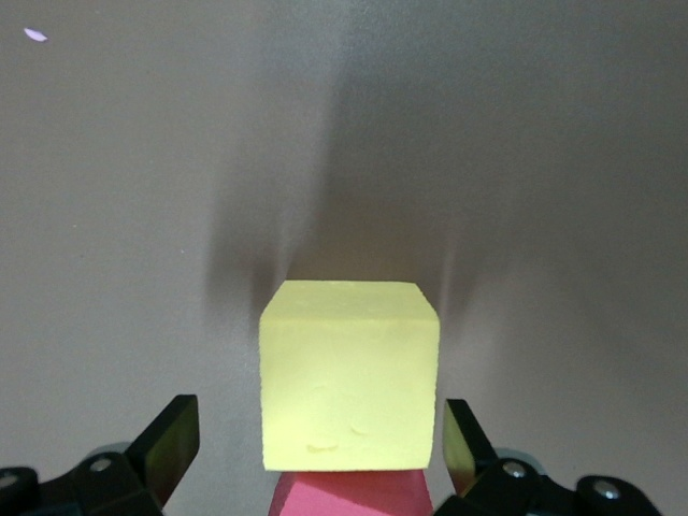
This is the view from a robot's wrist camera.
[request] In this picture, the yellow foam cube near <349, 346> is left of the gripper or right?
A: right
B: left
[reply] A
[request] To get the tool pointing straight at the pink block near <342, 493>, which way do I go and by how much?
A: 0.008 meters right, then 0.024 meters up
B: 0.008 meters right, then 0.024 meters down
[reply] B
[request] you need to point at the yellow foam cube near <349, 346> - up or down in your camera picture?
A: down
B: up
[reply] B
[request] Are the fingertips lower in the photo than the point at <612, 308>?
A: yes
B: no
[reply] A
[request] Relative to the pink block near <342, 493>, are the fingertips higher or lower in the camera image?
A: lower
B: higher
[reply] B
